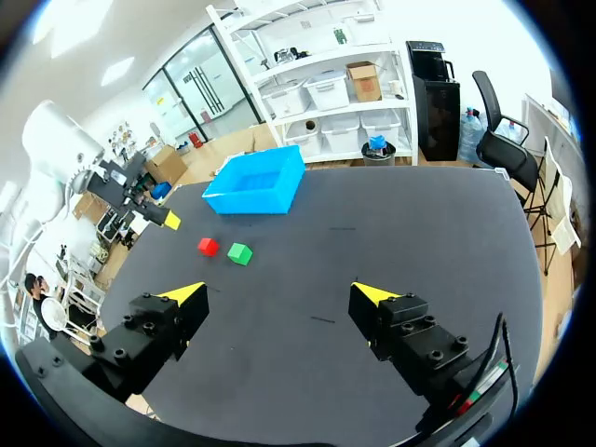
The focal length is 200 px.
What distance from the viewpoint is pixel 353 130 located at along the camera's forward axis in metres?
1.314

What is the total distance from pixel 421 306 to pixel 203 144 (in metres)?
4.486

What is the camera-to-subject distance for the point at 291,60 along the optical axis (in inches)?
42.91

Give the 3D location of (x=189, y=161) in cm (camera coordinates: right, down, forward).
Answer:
(-189.1, -108.8, 340.1)

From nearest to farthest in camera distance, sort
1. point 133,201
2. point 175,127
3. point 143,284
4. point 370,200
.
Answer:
point 133,201
point 370,200
point 143,284
point 175,127

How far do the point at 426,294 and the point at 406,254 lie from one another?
7.2cm

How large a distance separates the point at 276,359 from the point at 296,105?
1469 mm

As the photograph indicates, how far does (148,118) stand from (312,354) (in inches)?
211.98

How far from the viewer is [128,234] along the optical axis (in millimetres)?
2505

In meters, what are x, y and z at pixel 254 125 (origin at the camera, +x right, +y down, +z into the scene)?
(-0.605, -1.742, 3.406)

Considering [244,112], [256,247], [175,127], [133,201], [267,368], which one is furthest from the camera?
[175,127]

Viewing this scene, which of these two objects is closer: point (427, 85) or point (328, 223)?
point (328, 223)

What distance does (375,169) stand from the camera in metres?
0.408

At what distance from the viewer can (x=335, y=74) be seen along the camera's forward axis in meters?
1.079

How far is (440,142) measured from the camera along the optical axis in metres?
1.133

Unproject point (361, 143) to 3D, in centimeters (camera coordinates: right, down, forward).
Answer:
(58.8, -57.7, 139.3)

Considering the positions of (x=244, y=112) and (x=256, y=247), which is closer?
(x=256, y=247)

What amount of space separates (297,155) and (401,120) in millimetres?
1436

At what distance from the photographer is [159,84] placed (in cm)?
296.0

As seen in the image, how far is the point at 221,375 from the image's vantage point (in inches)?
8.79

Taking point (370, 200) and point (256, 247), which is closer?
point (370, 200)

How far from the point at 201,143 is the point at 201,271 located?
4.112 m

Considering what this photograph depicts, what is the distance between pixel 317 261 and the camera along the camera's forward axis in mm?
315
